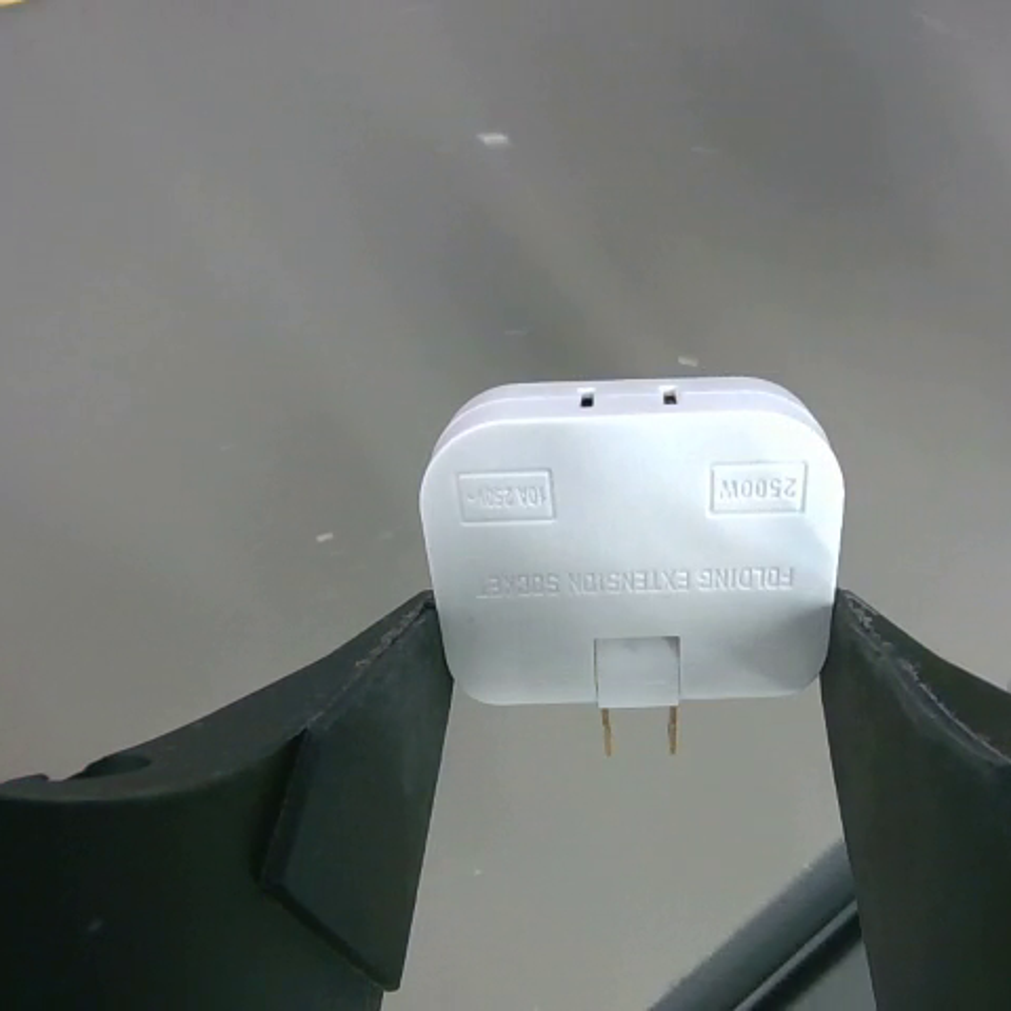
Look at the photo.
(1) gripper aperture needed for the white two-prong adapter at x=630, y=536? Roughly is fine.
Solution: around 6 cm
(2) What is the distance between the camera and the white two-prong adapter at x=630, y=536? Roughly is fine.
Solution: around 13 cm
